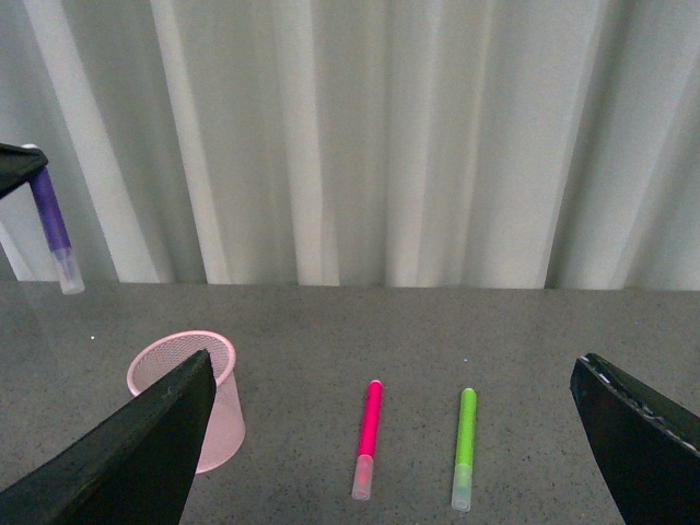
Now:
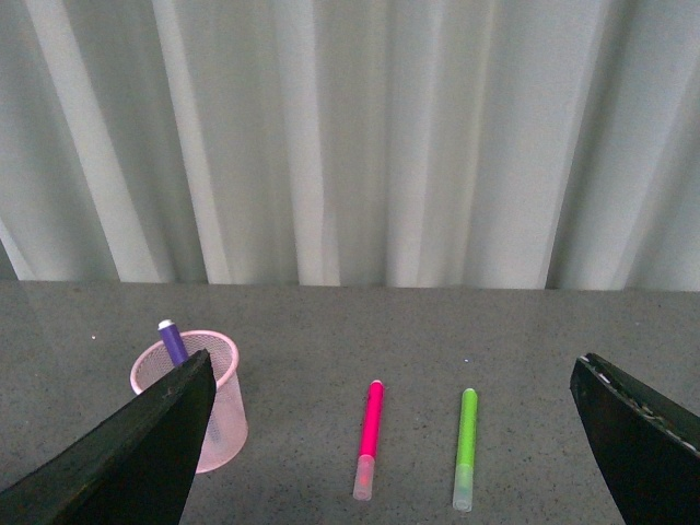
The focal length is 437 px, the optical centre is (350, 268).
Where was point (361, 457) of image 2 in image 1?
[360, 457]
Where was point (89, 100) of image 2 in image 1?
[87, 100]
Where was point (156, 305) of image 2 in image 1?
[155, 305]
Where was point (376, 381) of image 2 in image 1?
[375, 380]
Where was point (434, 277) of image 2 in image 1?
[433, 277]
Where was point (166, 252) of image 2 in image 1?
[165, 252]
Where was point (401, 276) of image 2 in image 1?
[401, 275]
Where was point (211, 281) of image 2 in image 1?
[210, 281]
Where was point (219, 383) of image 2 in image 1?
[217, 383]
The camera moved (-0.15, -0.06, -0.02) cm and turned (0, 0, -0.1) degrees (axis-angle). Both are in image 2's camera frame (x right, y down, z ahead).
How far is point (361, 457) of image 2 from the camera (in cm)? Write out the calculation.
In image 1: (360, 457)
Lens distortion: small
Corrected for the turn = (360, 457) rotated by (0, 0, 0.1) degrees = (360, 457)
Disparity in x = 360 - 361 = -1 px, too small to triangulate
Depth ~ 39.0 cm
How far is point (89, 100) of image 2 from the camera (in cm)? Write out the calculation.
In image 1: (87, 100)
Lens distortion: small
Corrected for the turn = (87, 100) rotated by (0, 0, 0.1) degrees = (87, 100)
Disparity in x = 87 - 89 = -2 px, too small to triangulate
Depth ~ 53.7 cm
